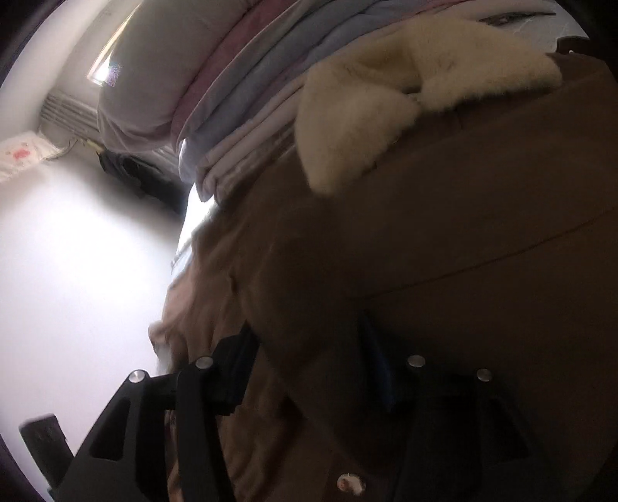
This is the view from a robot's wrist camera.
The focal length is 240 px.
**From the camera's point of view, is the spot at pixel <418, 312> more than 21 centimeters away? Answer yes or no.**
no

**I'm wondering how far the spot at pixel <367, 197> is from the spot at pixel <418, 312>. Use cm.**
9.6

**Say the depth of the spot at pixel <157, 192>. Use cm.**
201.9

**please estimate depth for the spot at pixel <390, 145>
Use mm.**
171

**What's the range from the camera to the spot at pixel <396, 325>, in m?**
0.116

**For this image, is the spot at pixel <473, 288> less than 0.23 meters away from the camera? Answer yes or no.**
yes

